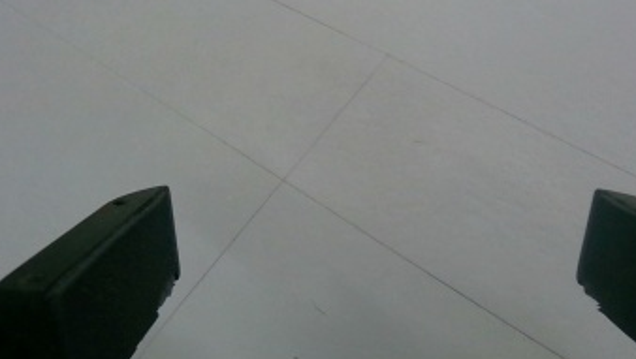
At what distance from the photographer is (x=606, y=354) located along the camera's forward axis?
0.15m

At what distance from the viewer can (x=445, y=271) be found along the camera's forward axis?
0.555 ft

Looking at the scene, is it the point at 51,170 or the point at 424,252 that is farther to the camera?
the point at 51,170

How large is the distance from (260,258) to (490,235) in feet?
0.33

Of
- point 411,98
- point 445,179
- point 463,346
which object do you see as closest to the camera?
point 463,346

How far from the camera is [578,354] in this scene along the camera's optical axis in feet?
0.50

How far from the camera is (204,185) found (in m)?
0.20

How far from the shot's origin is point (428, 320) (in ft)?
0.53

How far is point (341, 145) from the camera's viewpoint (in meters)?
0.20

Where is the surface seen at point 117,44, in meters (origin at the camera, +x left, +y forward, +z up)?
(0.115, 0.239, 0.078)

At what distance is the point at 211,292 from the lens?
17.3 cm

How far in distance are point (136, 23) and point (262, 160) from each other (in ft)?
0.41

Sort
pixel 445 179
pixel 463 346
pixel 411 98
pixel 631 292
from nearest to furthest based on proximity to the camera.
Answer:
pixel 631 292
pixel 463 346
pixel 445 179
pixel 411 98

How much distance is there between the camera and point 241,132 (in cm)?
20.7

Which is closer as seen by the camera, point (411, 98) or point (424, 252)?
point (424, 252)

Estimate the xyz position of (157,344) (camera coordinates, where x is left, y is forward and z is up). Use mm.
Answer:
(64, 166, -66)

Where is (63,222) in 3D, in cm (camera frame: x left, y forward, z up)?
(11.6, 19.1, -2.0)

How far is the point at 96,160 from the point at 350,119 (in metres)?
0.13

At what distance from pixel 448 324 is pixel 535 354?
0.112ft

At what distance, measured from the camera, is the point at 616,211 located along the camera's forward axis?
0.08 metres

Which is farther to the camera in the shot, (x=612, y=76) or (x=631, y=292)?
(x=612, y=76)

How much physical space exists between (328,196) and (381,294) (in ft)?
0.16

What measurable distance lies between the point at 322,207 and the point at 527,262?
0.09m
